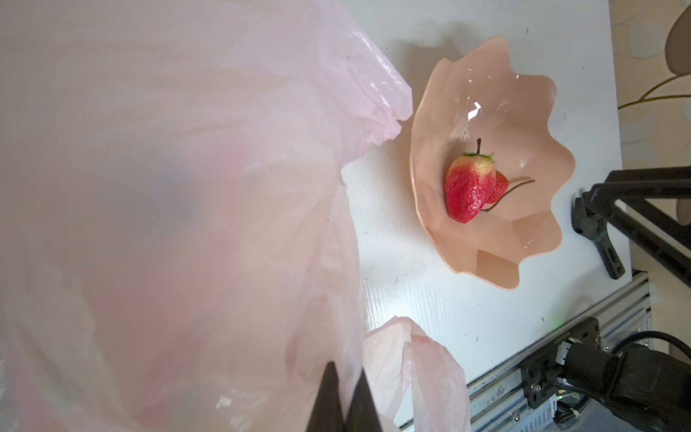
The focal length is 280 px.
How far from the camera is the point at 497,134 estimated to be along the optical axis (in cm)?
37.3

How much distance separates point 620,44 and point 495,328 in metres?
0.584

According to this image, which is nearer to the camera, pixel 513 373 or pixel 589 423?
pixel 513 373

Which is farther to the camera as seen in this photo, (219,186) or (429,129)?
(429,129)

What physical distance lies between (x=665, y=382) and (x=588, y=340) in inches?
5.41

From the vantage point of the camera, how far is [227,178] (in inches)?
9.95

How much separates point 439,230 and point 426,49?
206mm

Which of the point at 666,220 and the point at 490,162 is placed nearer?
the point at 666,220

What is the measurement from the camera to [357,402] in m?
0.073

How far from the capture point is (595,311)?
0.485 metres

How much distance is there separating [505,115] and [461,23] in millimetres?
124

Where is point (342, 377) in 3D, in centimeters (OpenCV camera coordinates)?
(-0.1, 4.6, 8.3)

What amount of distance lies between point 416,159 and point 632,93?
54.8cm

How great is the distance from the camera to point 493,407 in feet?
1.246

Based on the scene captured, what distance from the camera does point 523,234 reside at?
35.3cm

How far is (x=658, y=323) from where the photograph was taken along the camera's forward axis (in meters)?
0.564

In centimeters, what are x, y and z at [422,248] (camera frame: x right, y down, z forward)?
(9.4, 3.8, 33.7)

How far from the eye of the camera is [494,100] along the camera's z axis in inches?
13.87

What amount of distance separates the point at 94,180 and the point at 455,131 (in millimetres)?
365

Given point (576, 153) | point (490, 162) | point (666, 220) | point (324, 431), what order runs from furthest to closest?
point (576, 153)
point (490, 162)
point (666, 220)
point (324, 431)

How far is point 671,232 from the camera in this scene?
182 mm

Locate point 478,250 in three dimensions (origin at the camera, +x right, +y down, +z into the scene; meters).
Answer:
(0.162, 0.039, 0.336)

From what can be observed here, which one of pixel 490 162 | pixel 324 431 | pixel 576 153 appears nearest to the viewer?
pixel 324 431
